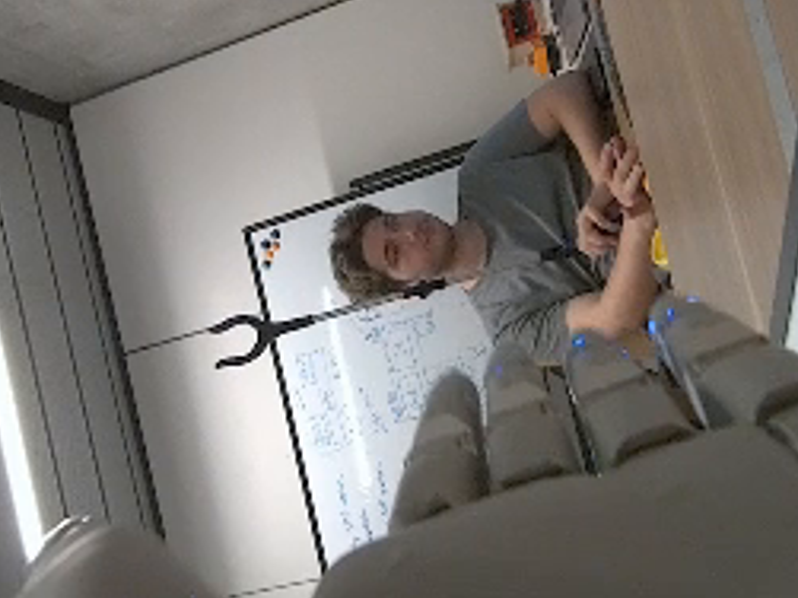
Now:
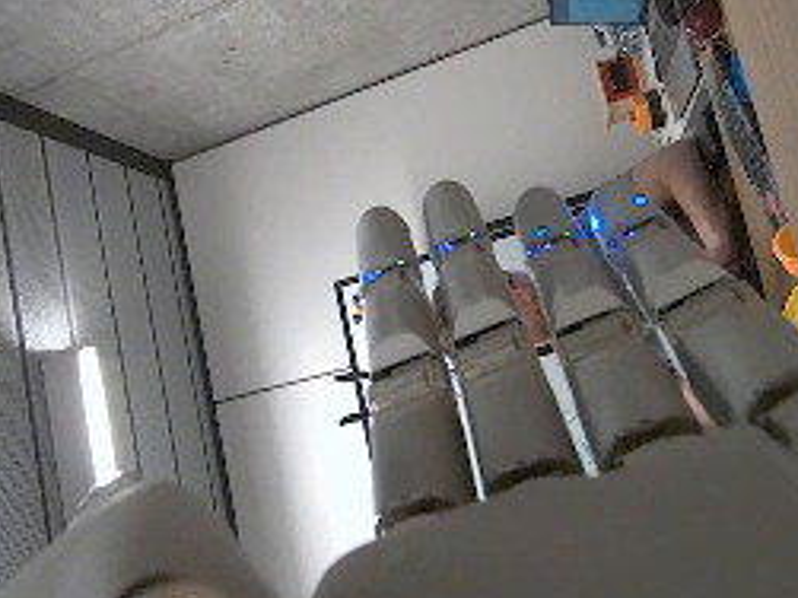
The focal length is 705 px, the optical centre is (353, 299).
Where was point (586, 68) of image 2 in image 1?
[489, 11]
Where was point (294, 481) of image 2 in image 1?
[209, 429]
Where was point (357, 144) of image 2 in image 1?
[264, 87]
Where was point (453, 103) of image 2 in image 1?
[360, 45]
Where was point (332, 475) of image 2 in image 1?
[247, 420]
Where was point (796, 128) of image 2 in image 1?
[642, 65]
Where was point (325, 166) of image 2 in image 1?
[232, 110]
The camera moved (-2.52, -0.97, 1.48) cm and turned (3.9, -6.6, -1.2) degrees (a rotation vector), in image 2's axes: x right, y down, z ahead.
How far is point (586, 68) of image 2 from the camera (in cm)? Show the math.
Same point in image 1: (489, 11)
Lens distortion: small, but non-square pixels can throw off triangulation
Estimated depth ≈ 227.2 cm
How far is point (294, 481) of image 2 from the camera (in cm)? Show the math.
Same point in image 1: (209, 429)
Lens distortion: small, but non-square pixels can throw off triangulation
Estimated depth ≈ 261.1 cm
